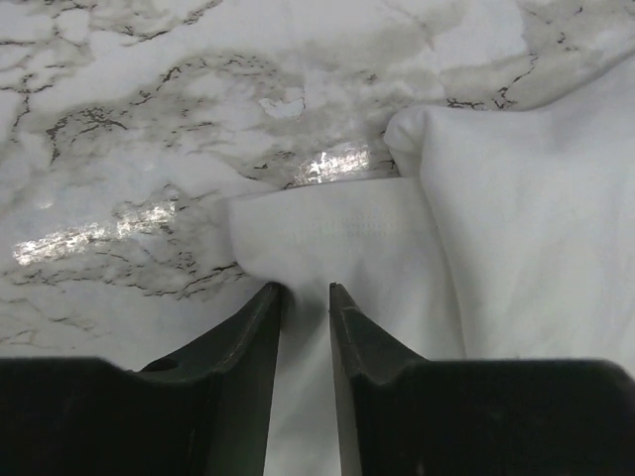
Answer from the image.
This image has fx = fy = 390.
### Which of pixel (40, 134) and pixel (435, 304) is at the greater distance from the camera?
pixel (435, 304)

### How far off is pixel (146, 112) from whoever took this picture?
about 5.2in

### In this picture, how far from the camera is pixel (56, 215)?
about 5.2in

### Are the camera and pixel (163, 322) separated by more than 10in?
no

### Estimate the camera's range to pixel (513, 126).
about 5.3in

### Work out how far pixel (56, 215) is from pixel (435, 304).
about 5.5in

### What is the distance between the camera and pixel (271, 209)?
about 5.7in

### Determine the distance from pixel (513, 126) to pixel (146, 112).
about 5.0in

